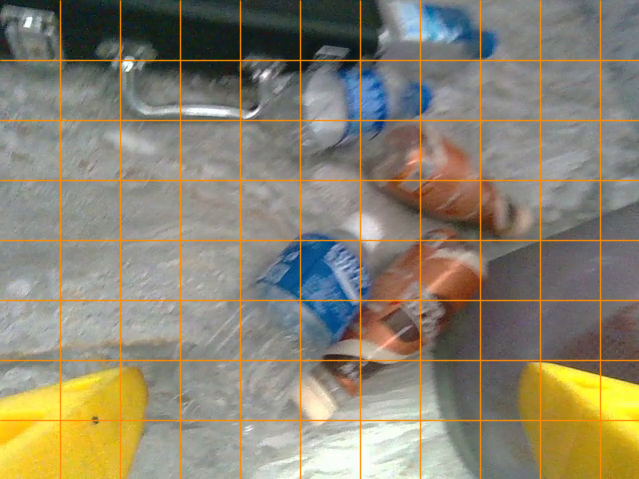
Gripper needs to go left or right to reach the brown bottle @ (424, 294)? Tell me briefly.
The brown bottle @ (424, 294)? right.
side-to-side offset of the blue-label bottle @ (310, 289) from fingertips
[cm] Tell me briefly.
It's 1.1 cm left.
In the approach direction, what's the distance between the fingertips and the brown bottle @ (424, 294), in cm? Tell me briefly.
15.2 cm along the approach axis.
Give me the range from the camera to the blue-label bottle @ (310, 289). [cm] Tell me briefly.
The camera is 22.6 cm from the blue-label bottle @ (310, 289).
